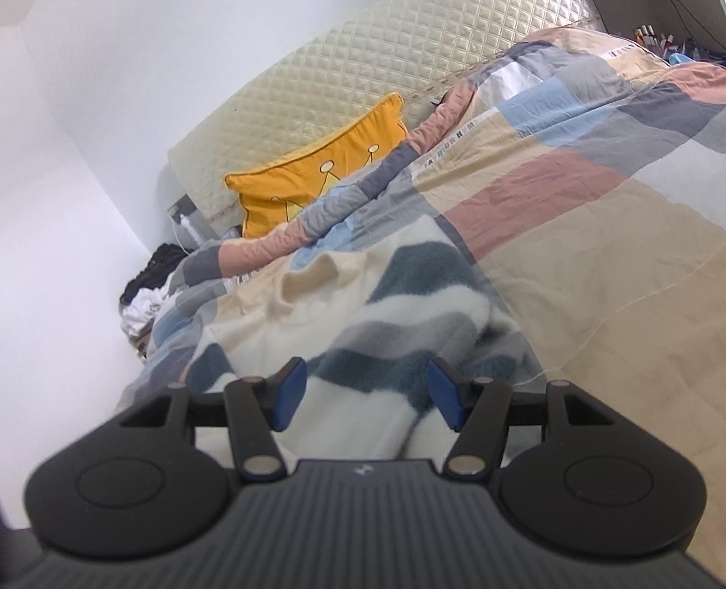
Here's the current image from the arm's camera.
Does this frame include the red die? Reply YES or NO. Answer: NO
Point to a patchwork duvet. Don't guess: give "absent" if it isn't shown. Answer: (571, 188)
At what distance from the camera does the yellow crown cushion appear in centimeters? Just the number. Don't guess: give "absent" if it isn't shown. Answer: 104.3
